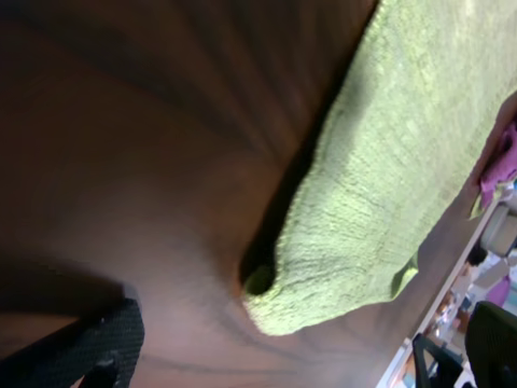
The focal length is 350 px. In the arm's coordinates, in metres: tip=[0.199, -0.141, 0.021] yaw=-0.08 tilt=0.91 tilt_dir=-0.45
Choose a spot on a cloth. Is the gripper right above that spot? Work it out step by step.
Cloth: pixel (449, 52)
Where the gripper would land: (208, 248)
Error right in the image ≈ 0.164 m
Error up in the image ≈ 0.018 m
Image right, in the arm's axes = (cos(yaw), sin(yaw)) = (cos(-0.08), sin(-0.08)) = (0.997, -0.080)
Image up, in the arm's axes = (-sin(yaw), cos(yaw)) = (0.080, 0.997)
Move = error right × image right + error up × image up = 0.164 × (0.997, -0.080) + 0.018 × (0.080, 0.997) = (0.165, 0.005) m
Goal = tip + move = (0.199, -0.141) + (0.165, 0.005) = (0.364, -0.136) m
Distance to move = √(0.165² + 0.005²) = 0.165 m
Lined up (within 0.02 m)? 0.165 ≥ 0.02, so no
